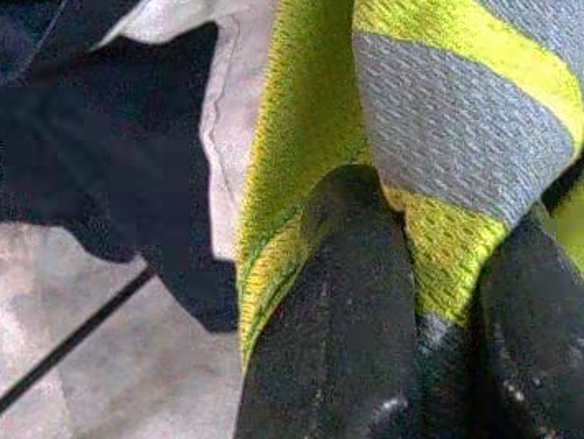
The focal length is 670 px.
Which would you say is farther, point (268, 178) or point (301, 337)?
point (268, 178)

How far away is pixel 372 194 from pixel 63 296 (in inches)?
36.82

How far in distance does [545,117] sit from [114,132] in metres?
0.310

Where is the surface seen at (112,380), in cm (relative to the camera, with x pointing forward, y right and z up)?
(87.1, -21.7, -19.6)

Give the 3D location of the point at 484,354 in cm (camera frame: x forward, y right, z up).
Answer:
(6.2, 1.8, -1.3)

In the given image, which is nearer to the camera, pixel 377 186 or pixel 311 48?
pixel 377 186

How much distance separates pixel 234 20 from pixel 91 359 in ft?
2.251

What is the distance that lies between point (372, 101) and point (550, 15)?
0.072 feet

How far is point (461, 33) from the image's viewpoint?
67 mm

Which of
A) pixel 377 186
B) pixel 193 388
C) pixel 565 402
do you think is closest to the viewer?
pixel 565 402

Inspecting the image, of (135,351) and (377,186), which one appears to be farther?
(135,351)

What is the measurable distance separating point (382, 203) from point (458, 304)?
0.014m

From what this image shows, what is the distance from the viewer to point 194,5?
267 mm

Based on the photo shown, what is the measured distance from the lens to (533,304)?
0.060 metres

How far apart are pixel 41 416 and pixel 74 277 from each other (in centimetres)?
18.9

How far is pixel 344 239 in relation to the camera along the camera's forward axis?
0.220ft

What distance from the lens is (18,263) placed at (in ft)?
3.260

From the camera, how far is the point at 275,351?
0.205 ft

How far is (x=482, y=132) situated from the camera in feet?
0.218

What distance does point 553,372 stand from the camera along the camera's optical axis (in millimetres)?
56

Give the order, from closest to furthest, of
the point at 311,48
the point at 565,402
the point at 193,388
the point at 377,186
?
the point at 565,402 → the point at 377,186 → the point at 311,48 → the point at 193,388

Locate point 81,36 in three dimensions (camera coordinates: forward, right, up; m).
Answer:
(0.274, -0.084, 0.074)

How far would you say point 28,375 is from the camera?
2.812 ft
